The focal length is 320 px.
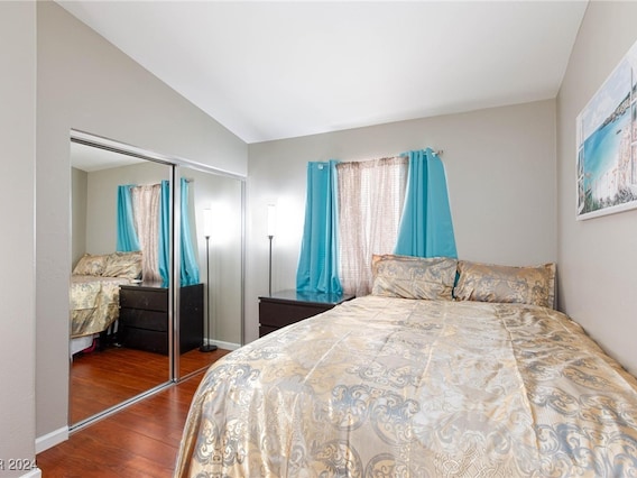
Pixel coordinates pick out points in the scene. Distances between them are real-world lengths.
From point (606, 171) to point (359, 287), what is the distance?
2.12 m

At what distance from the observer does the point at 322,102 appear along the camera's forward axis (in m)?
2.82

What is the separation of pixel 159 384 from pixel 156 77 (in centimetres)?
254

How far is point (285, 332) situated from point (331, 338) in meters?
0.24

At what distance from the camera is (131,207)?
255cm

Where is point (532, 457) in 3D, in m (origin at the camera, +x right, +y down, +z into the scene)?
(0.50, 0.51, 0.73)

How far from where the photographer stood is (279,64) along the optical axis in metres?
2.38

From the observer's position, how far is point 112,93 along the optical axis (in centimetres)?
235

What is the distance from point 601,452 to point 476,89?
97.0 inches

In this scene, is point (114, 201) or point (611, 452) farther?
point (114, 201)

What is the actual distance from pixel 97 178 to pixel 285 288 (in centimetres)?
199

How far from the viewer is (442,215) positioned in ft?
9.19

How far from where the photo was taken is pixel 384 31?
196 centimetres

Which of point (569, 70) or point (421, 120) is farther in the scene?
point (421, 120)

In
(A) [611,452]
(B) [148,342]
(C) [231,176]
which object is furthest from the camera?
(C) [231,176]

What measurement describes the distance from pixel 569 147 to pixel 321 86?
72.0 inches

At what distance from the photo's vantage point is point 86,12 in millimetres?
2078

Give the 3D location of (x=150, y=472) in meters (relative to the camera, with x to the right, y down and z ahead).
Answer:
(-0.88, 1.24, 1.75)

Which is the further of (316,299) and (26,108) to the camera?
(316,299)

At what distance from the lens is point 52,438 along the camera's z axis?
2019mm

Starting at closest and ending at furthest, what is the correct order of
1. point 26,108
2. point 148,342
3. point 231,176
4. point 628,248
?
point 628,248, point 26,108, point 148,342, point 231,176

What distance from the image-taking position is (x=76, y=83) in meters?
2.14

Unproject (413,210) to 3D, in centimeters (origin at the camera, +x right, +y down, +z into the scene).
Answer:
(86, -26, 288)
